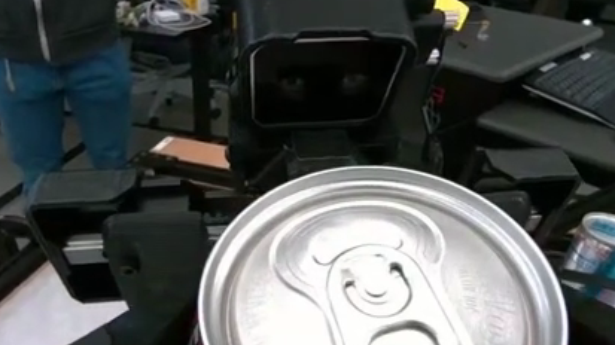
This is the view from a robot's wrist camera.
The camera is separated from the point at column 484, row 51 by 36 inches.
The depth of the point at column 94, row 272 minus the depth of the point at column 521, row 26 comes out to -37 inches.
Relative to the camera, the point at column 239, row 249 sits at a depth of 3 inches.
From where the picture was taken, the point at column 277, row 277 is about 3 inches away.
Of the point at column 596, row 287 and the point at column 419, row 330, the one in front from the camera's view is the point at column 419, row 330.
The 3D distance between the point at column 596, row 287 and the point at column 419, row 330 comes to 16 inches.
